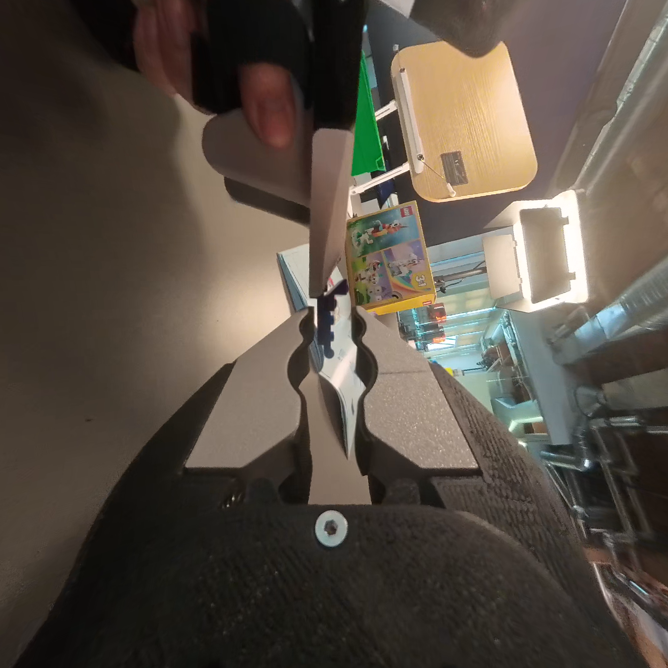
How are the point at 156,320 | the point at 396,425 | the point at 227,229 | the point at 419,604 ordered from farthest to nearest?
the point at 227,229 > the point at 156,320 > the point at 396,425 > the point at 419,604

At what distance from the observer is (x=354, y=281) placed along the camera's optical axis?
50.9 cm

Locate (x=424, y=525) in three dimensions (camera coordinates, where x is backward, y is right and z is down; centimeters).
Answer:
(-5.0, 1.6, 3.4)

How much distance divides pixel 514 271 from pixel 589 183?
3236 mm

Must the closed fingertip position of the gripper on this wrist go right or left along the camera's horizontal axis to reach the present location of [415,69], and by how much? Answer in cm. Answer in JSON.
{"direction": "right", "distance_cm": 16.5}

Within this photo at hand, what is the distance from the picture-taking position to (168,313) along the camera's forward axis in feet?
0.436

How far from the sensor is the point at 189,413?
0.078 m

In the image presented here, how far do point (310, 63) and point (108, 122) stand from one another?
0.299 ft

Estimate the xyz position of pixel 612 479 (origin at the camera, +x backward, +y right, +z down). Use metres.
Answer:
(-3.671, 3.644, 1.912)

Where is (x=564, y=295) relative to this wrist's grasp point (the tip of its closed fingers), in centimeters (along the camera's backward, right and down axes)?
(-38.5, 44.3, -6.0)

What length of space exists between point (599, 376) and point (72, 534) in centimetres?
564.1

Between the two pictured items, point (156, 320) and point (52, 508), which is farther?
point (156, 320)

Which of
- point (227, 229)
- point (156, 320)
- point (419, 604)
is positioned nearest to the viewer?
point (419, 604)

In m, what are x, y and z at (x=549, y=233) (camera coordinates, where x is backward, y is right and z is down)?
(-0.520, 0.400, -0.186)

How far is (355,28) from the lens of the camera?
0.090 meters

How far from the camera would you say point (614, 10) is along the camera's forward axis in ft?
3.627

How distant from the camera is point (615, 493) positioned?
11.947 feet

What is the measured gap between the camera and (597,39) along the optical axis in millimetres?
1187

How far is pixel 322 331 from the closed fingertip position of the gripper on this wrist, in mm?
21

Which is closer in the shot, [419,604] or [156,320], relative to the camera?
[419,604]

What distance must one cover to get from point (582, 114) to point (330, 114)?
6.845 ft

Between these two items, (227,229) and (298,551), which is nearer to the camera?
(298,551)

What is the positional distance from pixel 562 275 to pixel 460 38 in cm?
52.7

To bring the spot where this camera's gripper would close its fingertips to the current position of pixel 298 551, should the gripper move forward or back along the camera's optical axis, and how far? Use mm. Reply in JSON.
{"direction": "back", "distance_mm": 106}

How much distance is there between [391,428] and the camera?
0.240ft

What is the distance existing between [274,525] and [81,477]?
0.267ft

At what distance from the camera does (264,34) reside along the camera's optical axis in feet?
0.308
